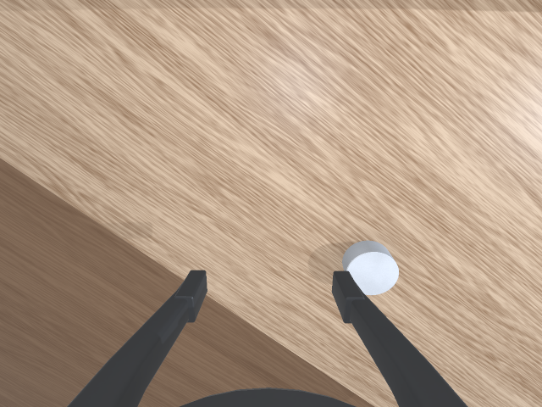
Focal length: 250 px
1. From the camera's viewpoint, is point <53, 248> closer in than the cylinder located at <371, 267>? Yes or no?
no
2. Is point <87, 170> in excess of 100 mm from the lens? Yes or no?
yes
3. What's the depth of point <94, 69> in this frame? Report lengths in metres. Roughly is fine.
0.24
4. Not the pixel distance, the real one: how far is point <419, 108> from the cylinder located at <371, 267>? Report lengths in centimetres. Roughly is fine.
15
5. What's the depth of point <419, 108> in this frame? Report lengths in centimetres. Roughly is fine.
22
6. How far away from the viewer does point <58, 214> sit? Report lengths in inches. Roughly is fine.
41
